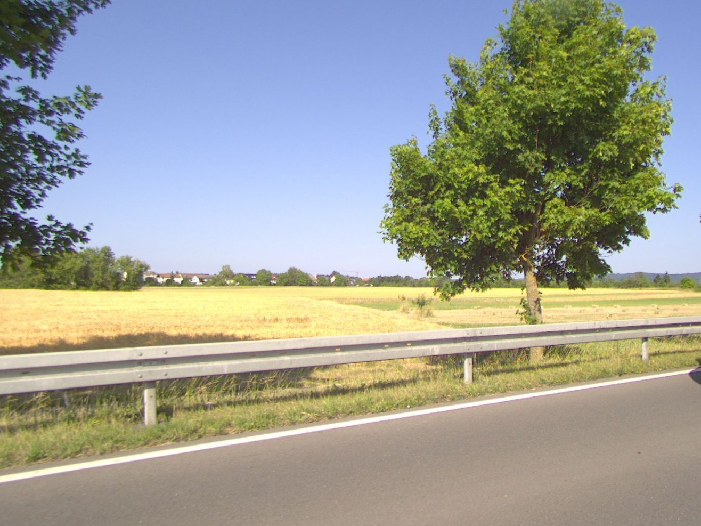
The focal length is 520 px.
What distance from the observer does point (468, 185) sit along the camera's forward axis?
10378 millimetres

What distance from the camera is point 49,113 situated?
732cm

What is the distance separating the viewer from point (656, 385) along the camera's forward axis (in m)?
6.77

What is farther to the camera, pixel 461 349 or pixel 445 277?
pixel 445 277

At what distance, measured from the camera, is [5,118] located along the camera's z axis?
824 cm

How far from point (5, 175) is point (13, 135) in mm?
1392

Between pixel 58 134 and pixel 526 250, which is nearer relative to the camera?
pixel 58 134

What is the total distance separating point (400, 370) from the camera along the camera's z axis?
1551 centimetres

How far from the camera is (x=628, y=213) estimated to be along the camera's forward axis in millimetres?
10664

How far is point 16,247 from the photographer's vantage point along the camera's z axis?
28.6ft

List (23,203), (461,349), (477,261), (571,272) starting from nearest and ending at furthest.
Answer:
(461,349) < (23,203) < (477,261) < (571,272)

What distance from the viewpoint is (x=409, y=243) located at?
35.8 ft

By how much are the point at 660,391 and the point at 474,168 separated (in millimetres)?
5056

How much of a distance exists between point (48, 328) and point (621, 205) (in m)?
17.0

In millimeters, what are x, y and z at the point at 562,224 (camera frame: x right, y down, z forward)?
(4020, -707, 9888)

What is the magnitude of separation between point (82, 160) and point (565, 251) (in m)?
10.4

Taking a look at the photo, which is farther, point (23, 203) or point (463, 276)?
point (463, 276)

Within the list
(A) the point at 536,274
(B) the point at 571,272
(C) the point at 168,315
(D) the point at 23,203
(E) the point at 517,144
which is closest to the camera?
(D) the point at 23,203

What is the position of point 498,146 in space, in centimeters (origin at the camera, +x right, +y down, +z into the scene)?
(287, -216, 1009)

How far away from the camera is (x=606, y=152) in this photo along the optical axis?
9.91 metres

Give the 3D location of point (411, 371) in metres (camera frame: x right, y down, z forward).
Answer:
(1.82, 3.09, 15.50)

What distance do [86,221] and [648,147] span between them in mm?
11702

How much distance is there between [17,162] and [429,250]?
25.3 ft
